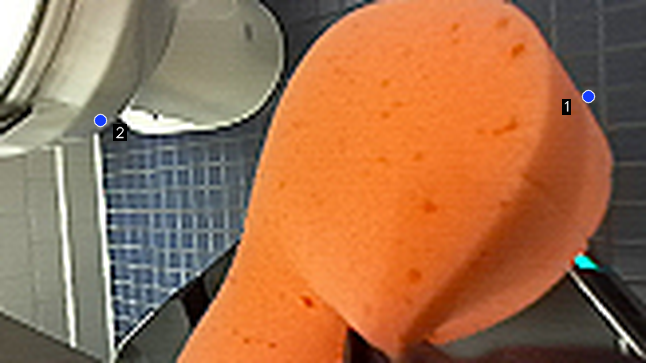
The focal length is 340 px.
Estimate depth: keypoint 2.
About 438 millimeters

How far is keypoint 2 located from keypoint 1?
About 656 millimeters

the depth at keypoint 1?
About 480 millimeters

